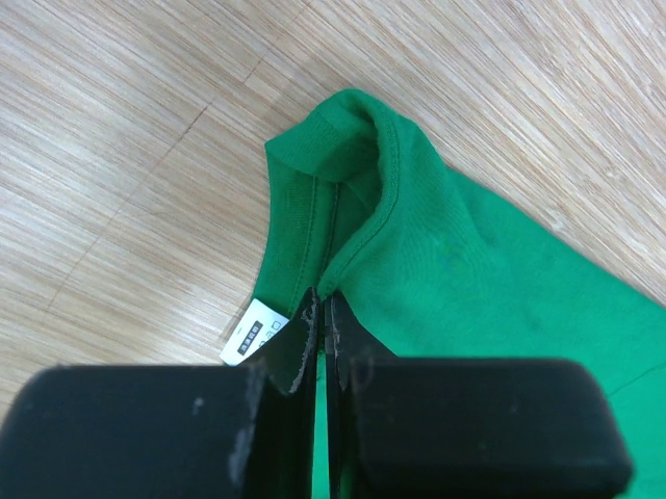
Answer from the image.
Query: what's the real distance the point at (297,375) to the point at (311,99)
(1) 6 centimetres
(2) 30 centimetres
(3) 11 centimetres
(4) 18 centimetres
Result: 3
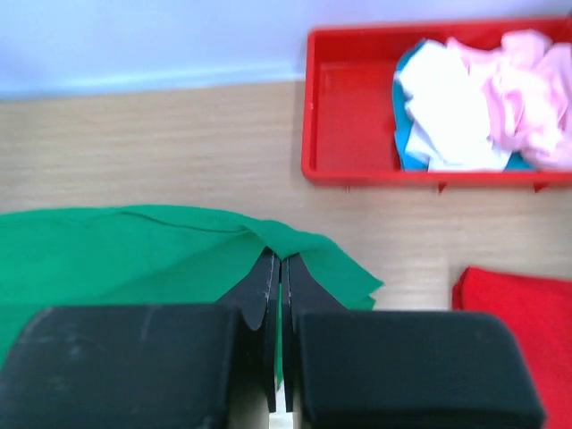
Query: what's the real distance the point at (311,294) to the point at (144,114)
(1) 69 centimetres
(2) 124 centimetres
Result: 1
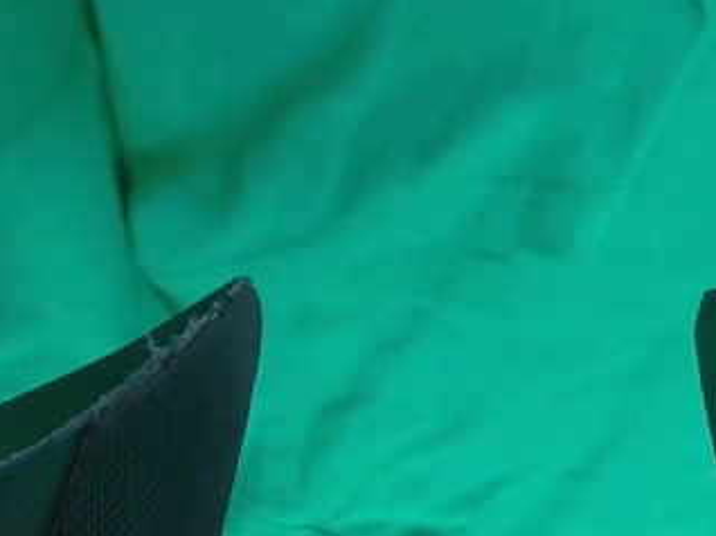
Query: what's the real distance the point at (228,343) to the point at (165,431)
Result: 3 centimetres
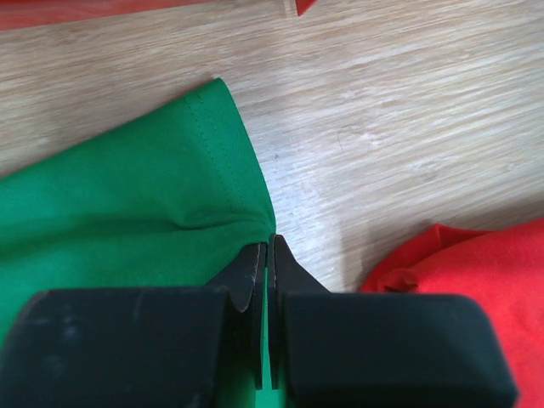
Query: what's the real distance the point at (231,82) to the point at (110,223)
(1) 13 centimetres
(2) 6 centimetres
(3) 9 centimetres
Result: 3
